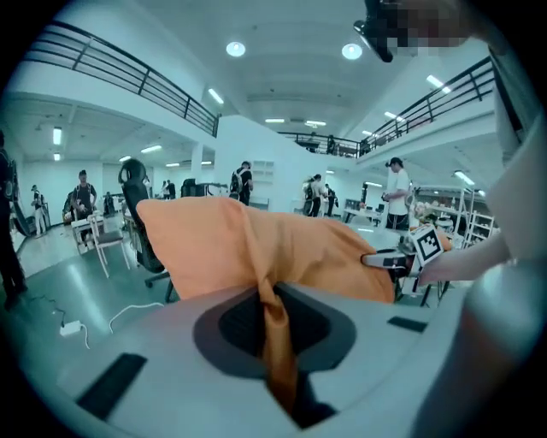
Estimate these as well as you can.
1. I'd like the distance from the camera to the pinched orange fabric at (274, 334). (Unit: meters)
0.110 meters.
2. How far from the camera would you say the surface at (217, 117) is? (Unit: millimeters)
4029 millimeters.
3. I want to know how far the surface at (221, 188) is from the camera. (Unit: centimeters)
384.7 centimeters.
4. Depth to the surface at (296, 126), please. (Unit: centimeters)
742.2 centimeters.
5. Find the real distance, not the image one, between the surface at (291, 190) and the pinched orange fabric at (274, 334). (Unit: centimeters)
408.4 centimeters.
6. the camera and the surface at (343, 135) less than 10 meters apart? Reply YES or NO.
YES.
